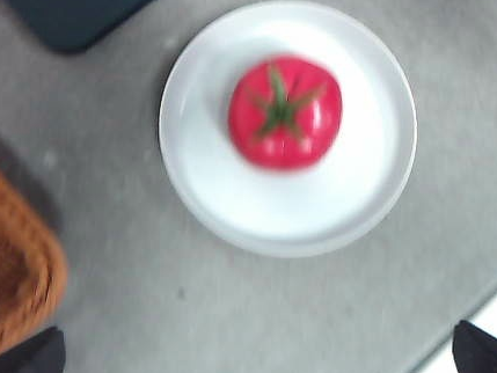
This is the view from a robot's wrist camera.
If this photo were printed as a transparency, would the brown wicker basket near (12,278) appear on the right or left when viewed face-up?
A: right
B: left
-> B
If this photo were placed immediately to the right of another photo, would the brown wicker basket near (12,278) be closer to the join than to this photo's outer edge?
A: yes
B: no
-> A
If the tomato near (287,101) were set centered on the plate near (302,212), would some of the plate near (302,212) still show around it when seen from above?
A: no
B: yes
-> B
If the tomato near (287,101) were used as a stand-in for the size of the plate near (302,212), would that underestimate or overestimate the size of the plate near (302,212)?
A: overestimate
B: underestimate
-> B
